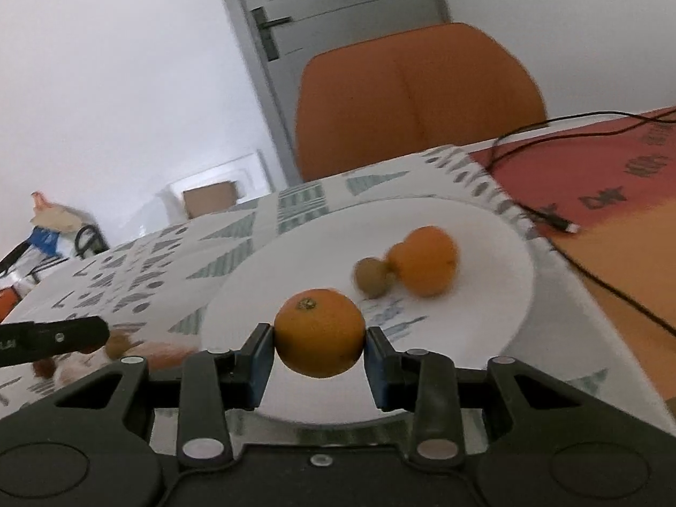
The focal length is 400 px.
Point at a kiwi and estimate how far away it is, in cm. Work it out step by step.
Position in the image: (373, 278)
Opposite edges: (363, 258), (383, 295)
Apparent size = √((383 - 363)² + (295 - 258)²) = 42 px
True size ≈ 2.8 cm
Depth = focal length · true size / apparent size = 400 · 2.8 / 42 = 26.7 cm
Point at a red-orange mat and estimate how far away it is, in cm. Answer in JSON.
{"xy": [632, 227], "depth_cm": 24.5}
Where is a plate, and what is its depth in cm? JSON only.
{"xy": [480, 227], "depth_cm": 24.6}
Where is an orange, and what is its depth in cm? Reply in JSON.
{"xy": [320, 333], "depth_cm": 12.0}
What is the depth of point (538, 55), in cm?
94.0
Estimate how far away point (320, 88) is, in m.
0.684
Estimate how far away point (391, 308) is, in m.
0.252
